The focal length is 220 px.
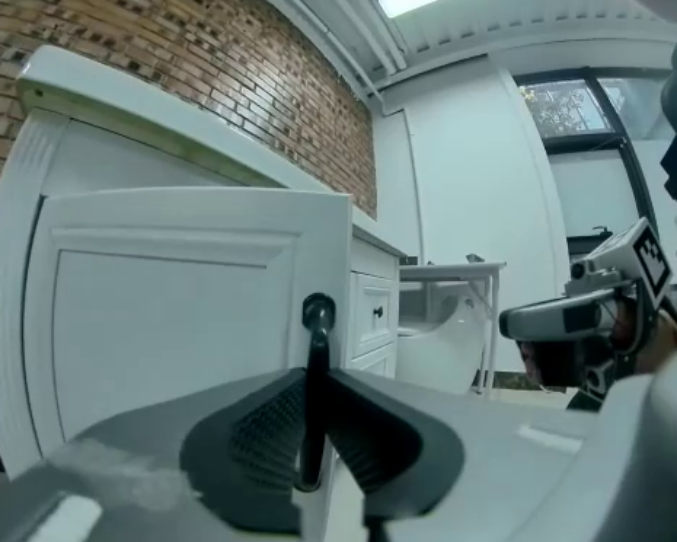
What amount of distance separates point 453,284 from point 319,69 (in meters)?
1.771

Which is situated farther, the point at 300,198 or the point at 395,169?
the point at 395,169

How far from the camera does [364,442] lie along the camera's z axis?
0.080 metres

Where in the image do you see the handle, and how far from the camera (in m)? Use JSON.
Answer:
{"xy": [315, 375], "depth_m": 0.105}

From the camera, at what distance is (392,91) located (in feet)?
6.035

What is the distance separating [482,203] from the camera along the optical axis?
4.720ft

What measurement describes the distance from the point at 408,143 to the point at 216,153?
1.975 meters

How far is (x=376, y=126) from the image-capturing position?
1915 millimetres

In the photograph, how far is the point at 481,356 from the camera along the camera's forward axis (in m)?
0.997

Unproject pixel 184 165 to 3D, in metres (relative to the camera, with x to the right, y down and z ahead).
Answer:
(-0.177, -0.123, 0.199)

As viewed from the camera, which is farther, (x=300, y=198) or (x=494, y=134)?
(x=494, y=134)

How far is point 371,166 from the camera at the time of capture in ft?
6.137

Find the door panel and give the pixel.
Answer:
[172,331]

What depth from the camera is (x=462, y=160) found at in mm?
1517

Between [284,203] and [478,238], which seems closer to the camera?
[284,203]

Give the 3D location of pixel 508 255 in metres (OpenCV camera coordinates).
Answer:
(1.157, -0.086, 1.333)

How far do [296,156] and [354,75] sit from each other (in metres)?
1.465

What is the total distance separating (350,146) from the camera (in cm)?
153.8

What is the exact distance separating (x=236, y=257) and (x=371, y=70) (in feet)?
8.815
